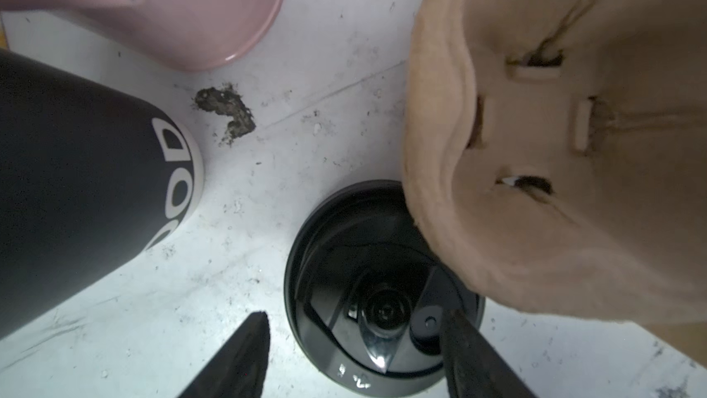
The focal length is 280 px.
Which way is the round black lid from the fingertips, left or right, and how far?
Right 0.8 centimetres.
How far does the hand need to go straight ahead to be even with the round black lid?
~1.5 centimetres.
